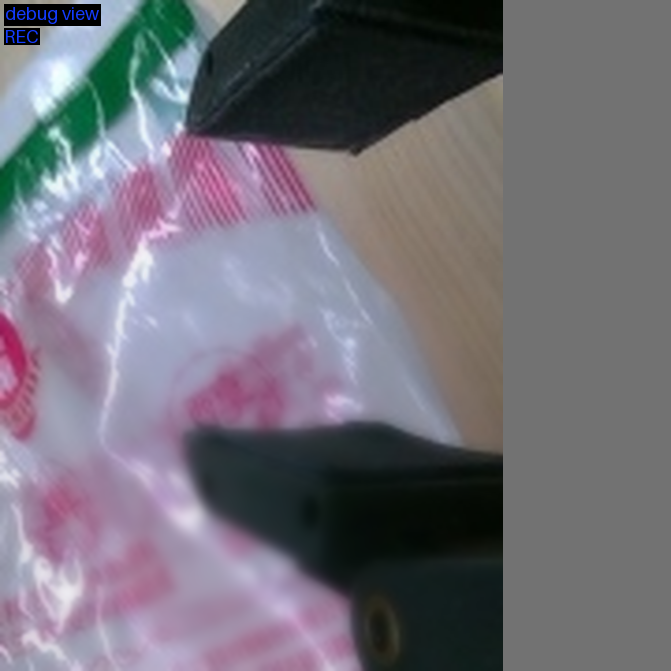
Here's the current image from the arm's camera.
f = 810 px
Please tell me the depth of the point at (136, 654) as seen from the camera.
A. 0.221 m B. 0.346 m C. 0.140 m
C
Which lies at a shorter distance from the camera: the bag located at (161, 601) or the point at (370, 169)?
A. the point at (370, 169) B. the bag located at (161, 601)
B
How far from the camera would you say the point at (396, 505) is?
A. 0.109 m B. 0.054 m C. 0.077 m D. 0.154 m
C
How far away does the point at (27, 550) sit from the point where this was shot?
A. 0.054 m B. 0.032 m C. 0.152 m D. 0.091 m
C
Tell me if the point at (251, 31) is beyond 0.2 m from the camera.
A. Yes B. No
B
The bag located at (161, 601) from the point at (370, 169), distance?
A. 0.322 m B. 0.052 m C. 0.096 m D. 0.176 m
C
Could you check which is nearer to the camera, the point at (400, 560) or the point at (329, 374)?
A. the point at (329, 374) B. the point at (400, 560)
B
